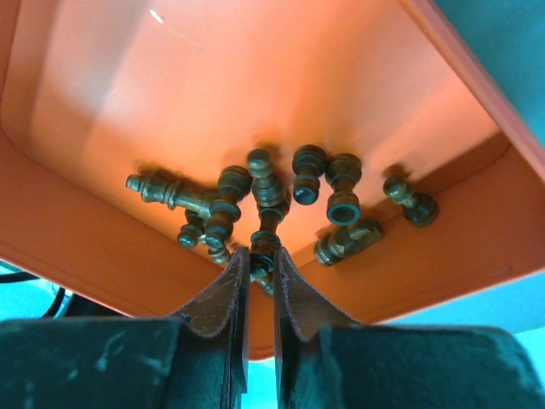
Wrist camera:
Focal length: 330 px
- Point to the orange tray, then give the depth in inches. If something is missing from the image, reply 'N/A'.
- (128, 85), 6 inches
- The spot at pixel (502, 45) — depth? [inches] Roughly is fine.
- 4 inches
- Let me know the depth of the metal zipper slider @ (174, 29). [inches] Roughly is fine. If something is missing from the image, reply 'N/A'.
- N/A
